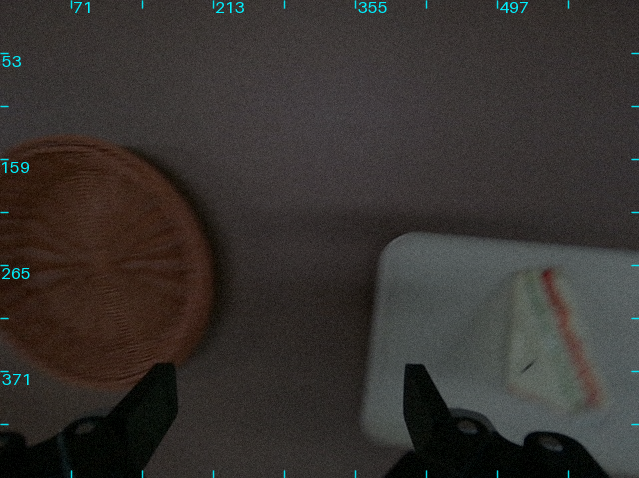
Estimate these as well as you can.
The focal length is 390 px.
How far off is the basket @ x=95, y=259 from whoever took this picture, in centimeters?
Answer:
47.1 centimetres
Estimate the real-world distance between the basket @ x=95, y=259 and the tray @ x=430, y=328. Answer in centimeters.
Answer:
41.0 centimetres
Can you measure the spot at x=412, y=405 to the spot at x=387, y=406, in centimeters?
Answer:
37.5 centimetres
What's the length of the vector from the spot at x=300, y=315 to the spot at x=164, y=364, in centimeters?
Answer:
32.7 centimetres
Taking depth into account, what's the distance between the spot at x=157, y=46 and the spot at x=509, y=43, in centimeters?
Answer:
36.5 centimetres
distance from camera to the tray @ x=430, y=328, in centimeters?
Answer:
44.9 centimetres
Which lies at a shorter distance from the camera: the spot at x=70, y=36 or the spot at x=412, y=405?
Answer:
the spot at x=412, y=405
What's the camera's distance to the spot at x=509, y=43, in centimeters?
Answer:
37.7 centimetres
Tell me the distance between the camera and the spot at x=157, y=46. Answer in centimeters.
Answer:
41.6 centimetres
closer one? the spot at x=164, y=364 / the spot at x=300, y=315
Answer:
the spot at x=164, y=364
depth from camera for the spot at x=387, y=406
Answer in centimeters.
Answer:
47.7 centimetres
